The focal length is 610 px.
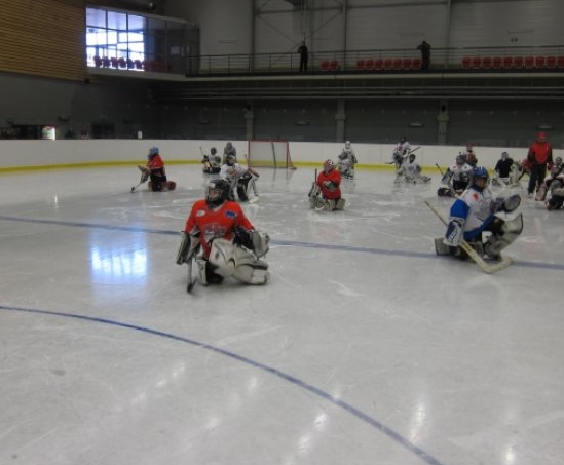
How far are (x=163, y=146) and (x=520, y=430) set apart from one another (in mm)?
22958

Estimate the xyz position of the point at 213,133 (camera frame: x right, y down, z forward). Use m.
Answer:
(-3.39, -4.85, 29.80)

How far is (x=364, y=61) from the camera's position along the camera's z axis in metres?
27.0

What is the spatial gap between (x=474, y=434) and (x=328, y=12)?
27811mm

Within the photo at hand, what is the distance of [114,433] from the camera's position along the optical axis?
295cm

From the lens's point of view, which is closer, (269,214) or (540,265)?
(540,265)

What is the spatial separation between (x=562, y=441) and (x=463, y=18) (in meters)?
26.5

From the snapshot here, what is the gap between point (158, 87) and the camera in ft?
101

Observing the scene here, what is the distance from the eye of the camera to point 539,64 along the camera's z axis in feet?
81.0

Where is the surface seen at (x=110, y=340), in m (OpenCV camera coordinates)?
(-1.21, 0.76, 4.27)

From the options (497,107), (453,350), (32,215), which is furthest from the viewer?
(497,107)

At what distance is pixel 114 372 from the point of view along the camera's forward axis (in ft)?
12.2

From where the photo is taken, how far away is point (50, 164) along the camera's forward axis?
66.1ft

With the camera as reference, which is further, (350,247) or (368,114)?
(368,114)

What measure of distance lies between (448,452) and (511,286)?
352 cm

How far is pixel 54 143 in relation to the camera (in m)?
20.4

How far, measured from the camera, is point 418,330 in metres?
4.65

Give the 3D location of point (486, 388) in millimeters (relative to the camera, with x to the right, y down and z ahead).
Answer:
(1200, 917, 3584)

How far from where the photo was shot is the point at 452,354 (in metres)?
4.14

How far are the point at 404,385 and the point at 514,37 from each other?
25863mm

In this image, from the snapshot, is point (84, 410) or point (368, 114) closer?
point (84, 410)

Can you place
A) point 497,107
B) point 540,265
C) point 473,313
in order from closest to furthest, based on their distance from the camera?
point 473,313, point 540,265, point 497,107

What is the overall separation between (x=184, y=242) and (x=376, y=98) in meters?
23.1
